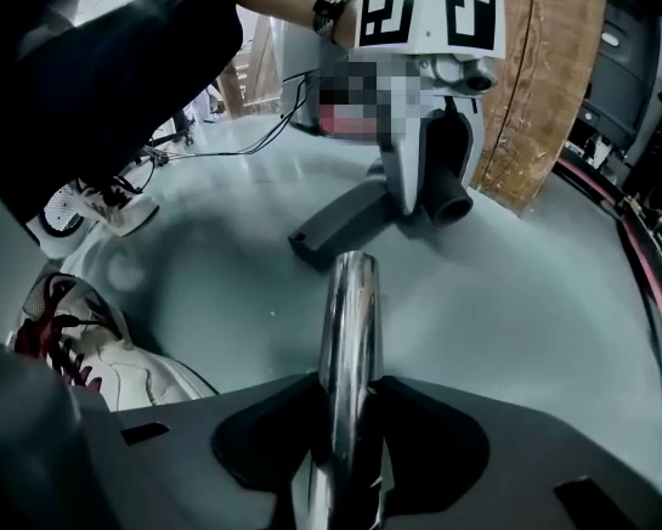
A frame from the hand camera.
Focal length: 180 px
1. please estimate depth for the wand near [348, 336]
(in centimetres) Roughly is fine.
Roughly 10 cm
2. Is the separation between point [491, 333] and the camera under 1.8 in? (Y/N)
N
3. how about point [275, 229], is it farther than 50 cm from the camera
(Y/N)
N
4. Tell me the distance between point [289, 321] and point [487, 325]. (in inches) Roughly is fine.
Roughly 6 in
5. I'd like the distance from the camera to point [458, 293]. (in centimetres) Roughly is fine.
Roughly 13 cm
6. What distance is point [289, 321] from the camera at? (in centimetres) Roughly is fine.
Roughly 14 cm
